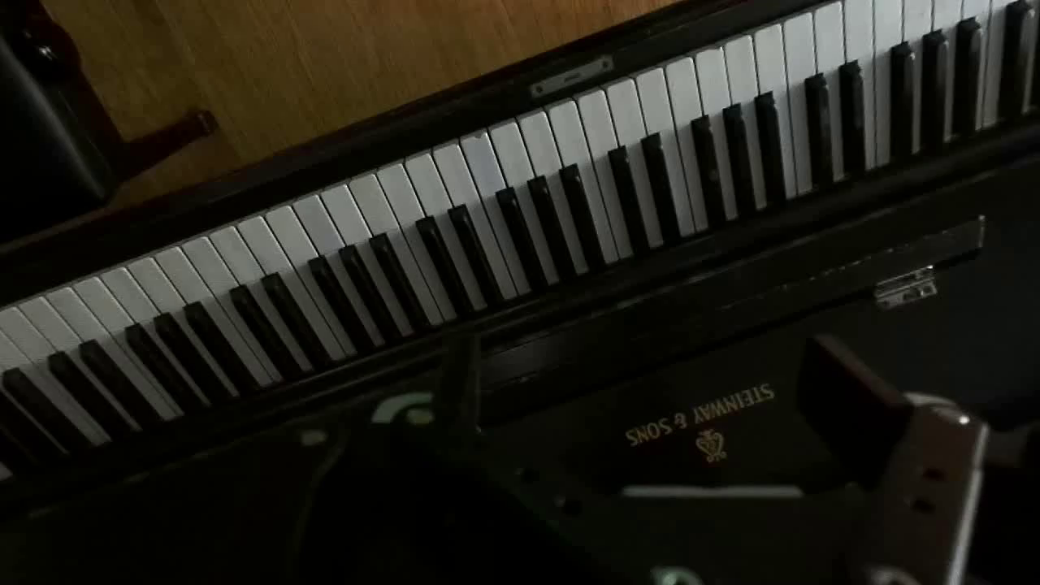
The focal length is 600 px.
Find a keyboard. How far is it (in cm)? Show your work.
Pixel: (608, 153)
Endpoints: (462, 86), (539, 298)
Apparent size = √((539 − 462)² + (298 − 86)²) = 226 px
True size ≈ 19.2 cm
Depth = focal length × true size / apparent size = 600 × 19.2 / 226 = 51.0 cm
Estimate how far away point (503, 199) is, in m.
0.484
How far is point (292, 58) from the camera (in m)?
1.138
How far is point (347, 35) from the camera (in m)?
1.128
